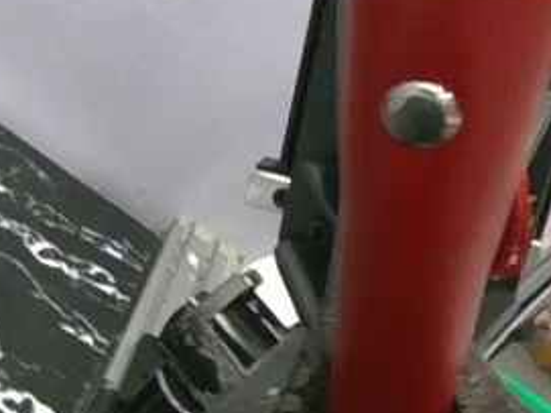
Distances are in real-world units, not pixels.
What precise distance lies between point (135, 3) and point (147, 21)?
0.018 m

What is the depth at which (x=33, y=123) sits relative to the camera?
0.834m

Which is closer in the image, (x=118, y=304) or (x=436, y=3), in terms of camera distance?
(x=436, y=3)

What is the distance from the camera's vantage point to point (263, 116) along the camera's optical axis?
81.3 cm

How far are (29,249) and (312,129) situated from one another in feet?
1.698

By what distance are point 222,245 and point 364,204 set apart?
79.1cm

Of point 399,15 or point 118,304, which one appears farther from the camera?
point 118,304

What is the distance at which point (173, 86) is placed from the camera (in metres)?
0.808

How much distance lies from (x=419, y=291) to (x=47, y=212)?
27.03 inches

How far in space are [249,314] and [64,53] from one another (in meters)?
0.365

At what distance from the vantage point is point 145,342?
26.55 inches

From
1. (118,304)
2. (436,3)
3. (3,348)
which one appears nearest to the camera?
(436,3)

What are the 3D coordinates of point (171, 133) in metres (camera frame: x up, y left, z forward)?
(0.066, 0.092, 0.828)

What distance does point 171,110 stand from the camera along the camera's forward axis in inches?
32.23

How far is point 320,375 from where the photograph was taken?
0.121m

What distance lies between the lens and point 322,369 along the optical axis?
0.406 feet

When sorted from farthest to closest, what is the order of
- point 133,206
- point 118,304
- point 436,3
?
point 133,206, point 118,304, point 436,3

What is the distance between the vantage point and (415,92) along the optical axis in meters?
0.078

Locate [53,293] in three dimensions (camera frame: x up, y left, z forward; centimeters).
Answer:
(-6.6, 16.3, 68.3)

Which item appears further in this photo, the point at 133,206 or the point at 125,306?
the point at 133,206

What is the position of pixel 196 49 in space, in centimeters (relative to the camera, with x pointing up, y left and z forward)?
(13.6, 6.6, 79.1)

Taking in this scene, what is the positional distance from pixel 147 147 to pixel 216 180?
6.9 centimetres

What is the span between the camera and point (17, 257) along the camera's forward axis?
26.95 inches
